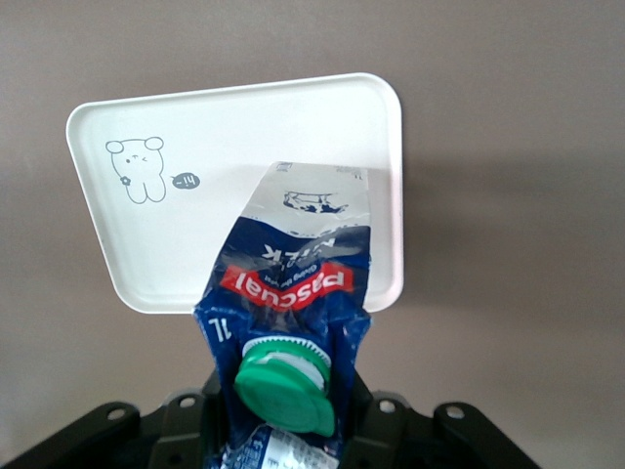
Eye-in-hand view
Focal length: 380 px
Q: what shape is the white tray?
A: It's a rectangle with rounded corners.
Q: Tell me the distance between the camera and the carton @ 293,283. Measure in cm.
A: 14.1 centimeters from the camera.
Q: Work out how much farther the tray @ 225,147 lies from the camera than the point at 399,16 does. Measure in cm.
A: The tray @ 225,147 is farther by 5.6 centimeters.
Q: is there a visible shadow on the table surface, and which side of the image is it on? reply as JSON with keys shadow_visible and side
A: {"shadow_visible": true, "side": "right"}
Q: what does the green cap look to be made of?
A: Plastic
